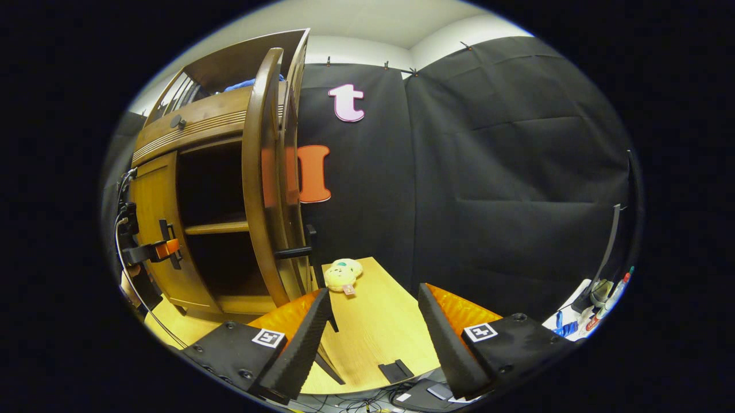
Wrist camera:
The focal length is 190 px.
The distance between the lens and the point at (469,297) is 0.739 m.
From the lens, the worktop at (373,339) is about 0.401 m away.
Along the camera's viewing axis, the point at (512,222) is 0.556 m out.
